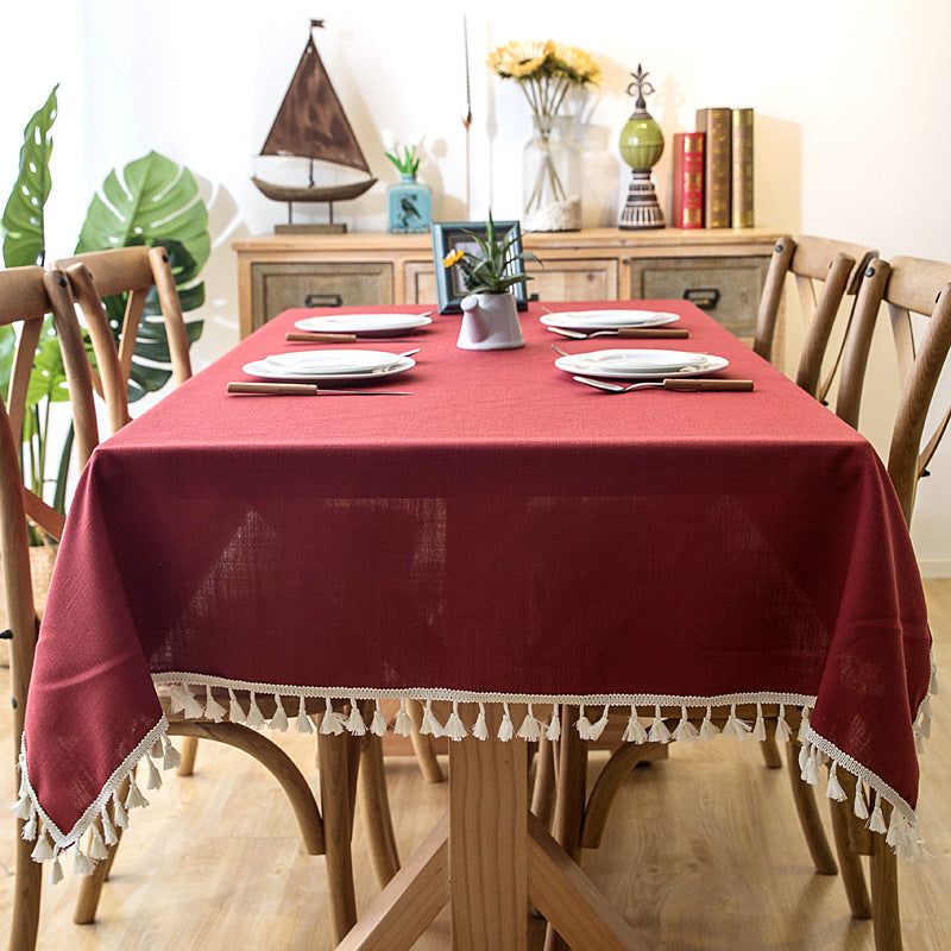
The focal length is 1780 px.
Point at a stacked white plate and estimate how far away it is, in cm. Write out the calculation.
Pixel: (641, 364)
Edge pixels: (555, 364), (728, 364)
Span in pixels = 728 - 555 = 173 px
True span ≈ 23.4 cm
Distance = focal length * true span / span in pixels = 1780 * 23.4 / 173 = 240.8 cm
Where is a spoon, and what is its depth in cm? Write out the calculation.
Pixel: (672, 384)
Edge pixels: (572, 377), (750, 384)
Span in pixels = sqrt((750 - 572)^2 + (384 - 377)^2) = 178 px
True span ≈ 23.1 cm
Distance = focal length * true span / span in pixels = 1780 * 23.1 / 178 = 231.0 cm
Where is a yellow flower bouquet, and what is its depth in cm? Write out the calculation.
Pixel: (550, 127)
Edge pixels: (541, 42), (555, 230)
Span in pixels = sqrt((555 - 541)^2 + (230 - 42)^2) = 189 px
True span ≈ 43.4 cm
Distance = focal length * true span / span in pixels = 1780 * 43.4 / 189 = 408.7 cm
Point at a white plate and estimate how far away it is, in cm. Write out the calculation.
Pixel: (332, 376)
Edge pixels: (245, 372), (415, 365)
Span in pixels = sqrt((415 - 245)^2 + (372 - 365)^2) = 170 px
True span ≈ 23.4 cm
Distance = focal length * true span / span in pixels = 1780 * 23.4 / 170 = 245.0 cm
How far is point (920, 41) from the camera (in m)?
4.130
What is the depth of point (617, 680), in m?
2.085
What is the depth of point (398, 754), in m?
3.163
